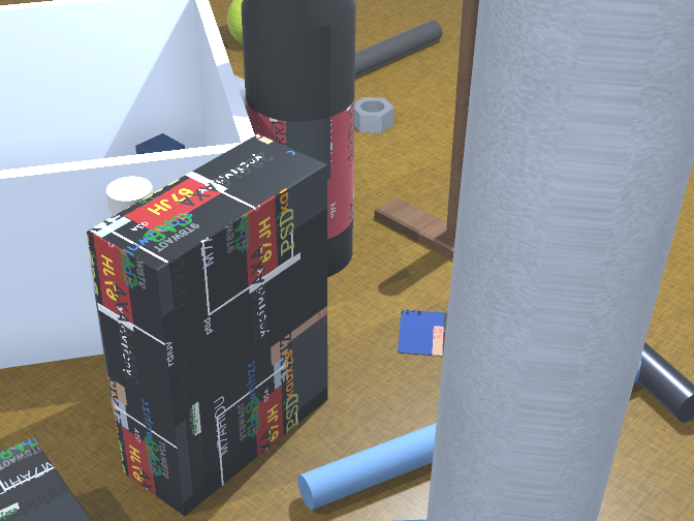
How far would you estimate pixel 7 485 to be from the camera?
699 mm

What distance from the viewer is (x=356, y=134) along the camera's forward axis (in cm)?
117.7

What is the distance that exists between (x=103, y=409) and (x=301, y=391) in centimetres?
15.1

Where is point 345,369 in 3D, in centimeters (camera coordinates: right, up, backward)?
(-0.1, -8.4, -88.6)

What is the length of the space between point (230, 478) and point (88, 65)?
0.459 m

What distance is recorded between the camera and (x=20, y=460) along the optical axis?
716 millimetres

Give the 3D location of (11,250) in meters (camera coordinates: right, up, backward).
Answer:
(-0.243, 0.007, -0.823)

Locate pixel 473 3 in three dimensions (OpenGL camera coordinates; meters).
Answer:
(0.096, 0.196, -0.875)

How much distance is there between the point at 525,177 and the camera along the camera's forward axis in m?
0.359

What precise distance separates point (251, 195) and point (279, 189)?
18 millimetres

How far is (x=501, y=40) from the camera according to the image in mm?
341

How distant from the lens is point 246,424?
30.74 inches

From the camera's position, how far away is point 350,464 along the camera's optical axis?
2.529ft

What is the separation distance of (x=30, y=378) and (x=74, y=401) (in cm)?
4.6

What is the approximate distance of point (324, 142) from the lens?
90.1 centimetres

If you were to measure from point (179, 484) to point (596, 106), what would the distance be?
491mm

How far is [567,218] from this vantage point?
1.187 feet
